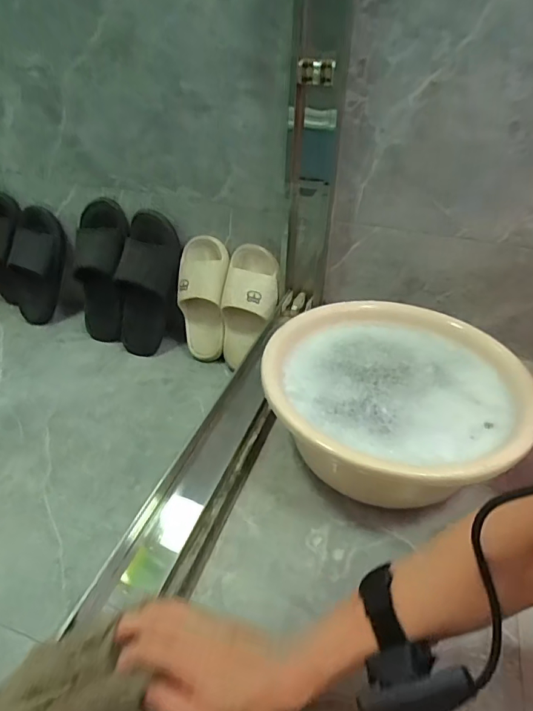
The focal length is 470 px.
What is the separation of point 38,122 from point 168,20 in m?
0.34

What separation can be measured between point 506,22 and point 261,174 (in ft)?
1.20

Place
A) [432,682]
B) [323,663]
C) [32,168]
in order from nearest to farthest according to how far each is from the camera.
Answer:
1. [432,682]
2. [323,663]
3. [32,168]

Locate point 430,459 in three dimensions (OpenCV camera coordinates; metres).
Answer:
(0.160, 0.102, 0.459)

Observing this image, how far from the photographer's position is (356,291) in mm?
810

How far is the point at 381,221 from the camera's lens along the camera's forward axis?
28.83 inches

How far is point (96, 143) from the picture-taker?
84.2 cm

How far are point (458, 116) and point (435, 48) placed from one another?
8.8 centimetres

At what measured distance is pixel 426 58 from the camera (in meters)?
0.60

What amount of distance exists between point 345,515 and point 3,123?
91.7 cm

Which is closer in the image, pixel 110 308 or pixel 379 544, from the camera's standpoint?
pixel 379 544

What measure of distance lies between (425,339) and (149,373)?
49.7 centimetres

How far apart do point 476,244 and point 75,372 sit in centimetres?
72.4

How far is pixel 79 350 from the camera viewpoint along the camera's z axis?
94.1 centimetres

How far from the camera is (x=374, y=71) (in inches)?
24.27

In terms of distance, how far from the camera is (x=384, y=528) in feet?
1.67

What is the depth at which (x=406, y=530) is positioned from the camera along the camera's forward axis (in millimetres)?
507

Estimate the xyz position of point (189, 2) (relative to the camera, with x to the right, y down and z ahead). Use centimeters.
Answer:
(-10.5, -48.1, 63.9)

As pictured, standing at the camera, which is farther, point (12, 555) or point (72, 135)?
point (72, 135)

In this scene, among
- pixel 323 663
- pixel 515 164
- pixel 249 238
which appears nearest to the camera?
pixel 323 663

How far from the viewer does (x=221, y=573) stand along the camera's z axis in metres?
0.46

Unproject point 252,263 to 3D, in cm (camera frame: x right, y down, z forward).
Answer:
(-2.5, -16.3, 83.2)

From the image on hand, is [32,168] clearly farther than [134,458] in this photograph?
Yes
